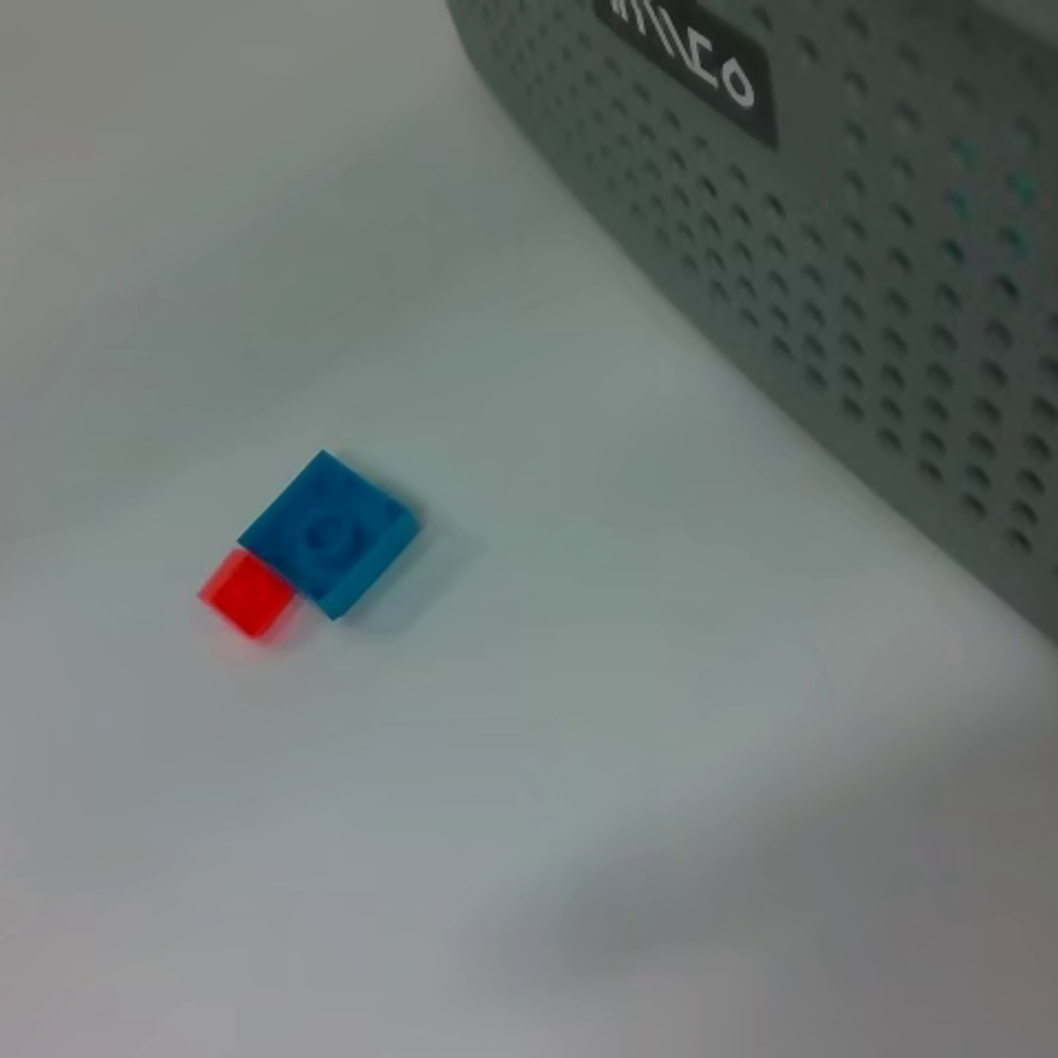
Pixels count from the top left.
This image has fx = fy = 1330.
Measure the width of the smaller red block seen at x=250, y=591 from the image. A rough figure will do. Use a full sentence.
The smaller red block seen at x=250, y=591 is approximately 2 cm in width.
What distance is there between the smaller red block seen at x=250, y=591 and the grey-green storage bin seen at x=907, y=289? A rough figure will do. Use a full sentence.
A string stretched from the smaller red block seen at x=250, y=591 to the grey-green storage bin would measure 17 cm.
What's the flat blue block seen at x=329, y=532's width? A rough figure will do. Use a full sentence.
The flat blue block seen at x=329, y=532 is approximately 3 cm in width.
